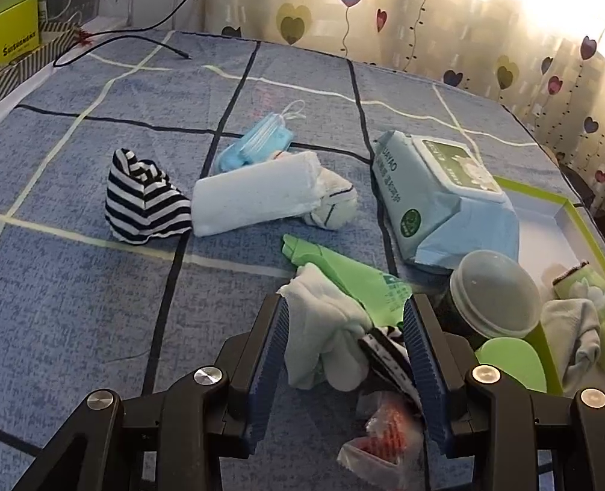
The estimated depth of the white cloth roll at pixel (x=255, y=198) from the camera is 10.4 in.
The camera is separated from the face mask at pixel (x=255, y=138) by 12.1 in.
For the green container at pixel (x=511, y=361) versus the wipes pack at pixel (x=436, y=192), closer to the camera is the green container.
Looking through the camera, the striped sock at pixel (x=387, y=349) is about 7.5 in away.
